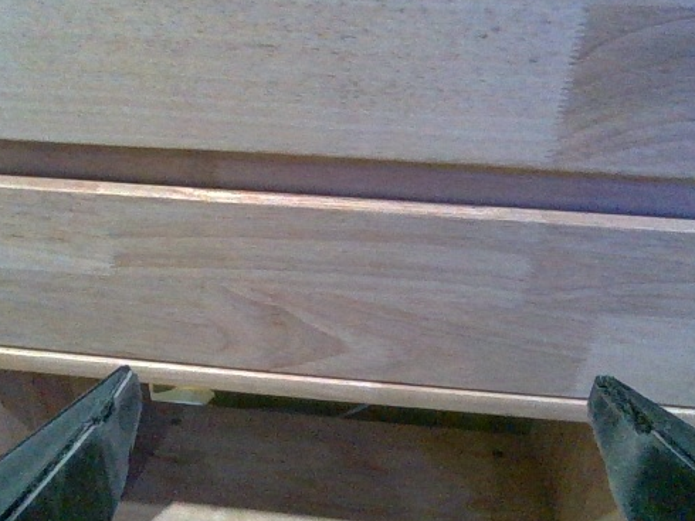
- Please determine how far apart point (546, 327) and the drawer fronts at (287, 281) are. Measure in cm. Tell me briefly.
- Close to 15.0cm.
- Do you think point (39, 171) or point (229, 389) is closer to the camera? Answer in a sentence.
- The nearer one is point (39, 171).
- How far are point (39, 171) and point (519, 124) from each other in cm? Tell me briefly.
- Around 25.2cm.
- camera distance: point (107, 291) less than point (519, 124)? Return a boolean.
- False
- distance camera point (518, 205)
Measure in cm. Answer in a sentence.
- Point (518, 205) sits about 29.9cm away.
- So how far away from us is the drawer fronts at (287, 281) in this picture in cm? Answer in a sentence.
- It's roughly 32.2cm from the lens.
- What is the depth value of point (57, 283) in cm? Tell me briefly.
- 33.1cm.
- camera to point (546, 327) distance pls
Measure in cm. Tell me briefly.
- About 32.8cm.
